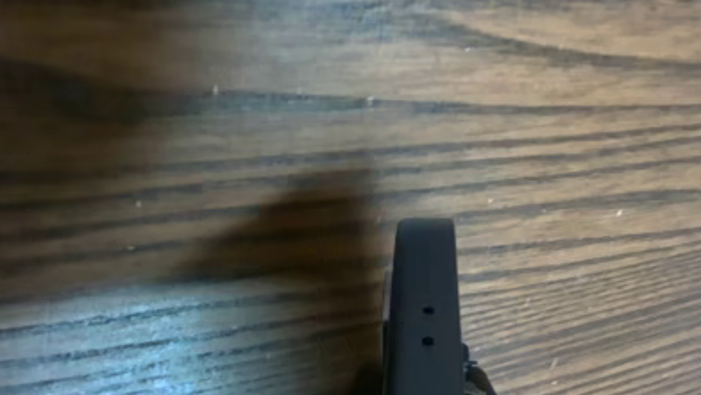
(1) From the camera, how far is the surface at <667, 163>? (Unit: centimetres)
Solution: Roughly 12.4 centimetres from the viewpoint.
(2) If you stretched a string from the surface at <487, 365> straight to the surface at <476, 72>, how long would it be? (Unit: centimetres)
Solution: The distance is about 6.9 centimetres.
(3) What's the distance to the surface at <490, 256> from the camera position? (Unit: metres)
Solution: The surface at <490, 256> sits about 0.118 metres away.
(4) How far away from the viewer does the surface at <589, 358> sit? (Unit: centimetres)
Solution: I'd say 14.2 centimetres.
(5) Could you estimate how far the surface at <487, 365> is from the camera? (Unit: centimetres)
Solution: Somewhere near 13.1 centimetres.
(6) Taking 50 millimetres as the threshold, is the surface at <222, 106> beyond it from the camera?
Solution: Yes
